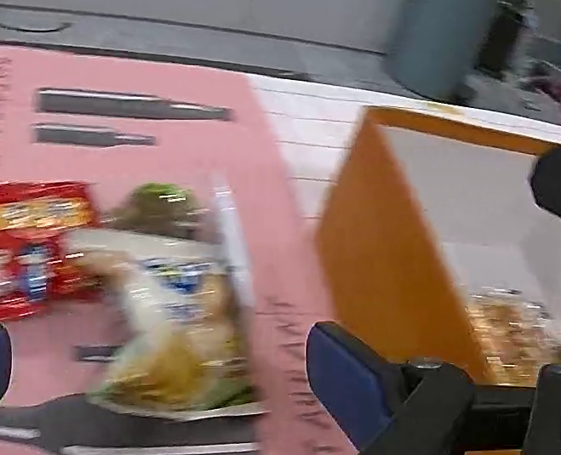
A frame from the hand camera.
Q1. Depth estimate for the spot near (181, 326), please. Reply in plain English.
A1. Approximately 31.9 cm.

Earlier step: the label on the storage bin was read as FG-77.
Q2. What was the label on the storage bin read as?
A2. FG-77

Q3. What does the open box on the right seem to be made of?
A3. Cardboard

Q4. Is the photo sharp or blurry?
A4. The photo is blurry, as if the camera was moving.

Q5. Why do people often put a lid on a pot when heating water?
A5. A lid traps heat and steam, so the water boils sooner.

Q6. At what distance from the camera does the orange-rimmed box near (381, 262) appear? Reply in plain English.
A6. Around 36.9 cm.

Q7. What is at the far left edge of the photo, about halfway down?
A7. Red snack packets

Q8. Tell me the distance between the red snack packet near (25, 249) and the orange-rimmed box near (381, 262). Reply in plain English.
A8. Estimated: 20.7 cm.

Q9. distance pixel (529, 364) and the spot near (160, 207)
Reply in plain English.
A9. About 26.4 cm.

